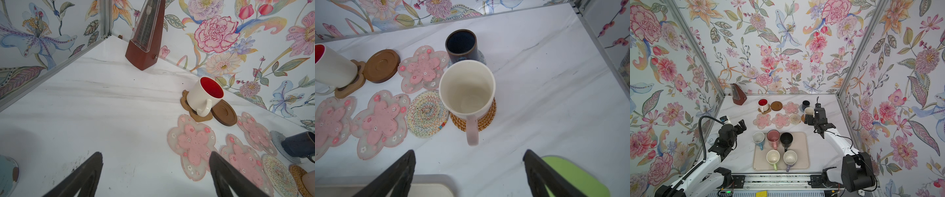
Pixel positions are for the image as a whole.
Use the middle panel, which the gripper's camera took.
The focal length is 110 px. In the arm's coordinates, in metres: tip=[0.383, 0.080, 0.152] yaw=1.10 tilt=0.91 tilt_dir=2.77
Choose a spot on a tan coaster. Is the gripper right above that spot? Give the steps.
Tan coaster: at (485, 122)
Going straight down, the gripper lands at: (476, 151)
Offset right in the picture ≈ 0.021 m
Offset up in the picture ≈ 0.051 m
Picture right, in the arm's axes = (cos(yaw), sin(yaw)) = (cos(1.10), sin(1.10)) = (0.454, 0.891)
Picture up, in the arm's axes = (-sin(yaw), cos(yaw)) = (-0.891, 0.454)
Move = offset right × picture right + offset up × picture up = 0.021 × (0.454, 0.891) + 0.051 × (-0.891, 0.454) = (-0.036, 0.042) m
Goal = tip + move = (0.383, 0.080) + (-0.036, 0.042) = (0.347, 0.122) m
Distance to move = √((-0.036)² + 0.042²) = 0.055 m
Lined up (within 0.02 m)? 0.055 ≥ 0.02, so no
